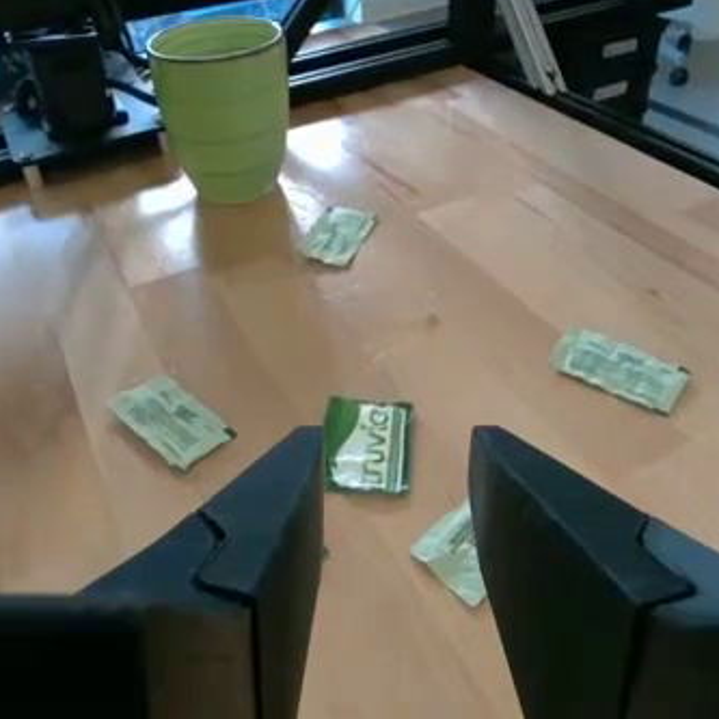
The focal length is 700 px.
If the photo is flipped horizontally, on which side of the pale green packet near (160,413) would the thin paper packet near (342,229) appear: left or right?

Left.

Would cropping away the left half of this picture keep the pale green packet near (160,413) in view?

No.

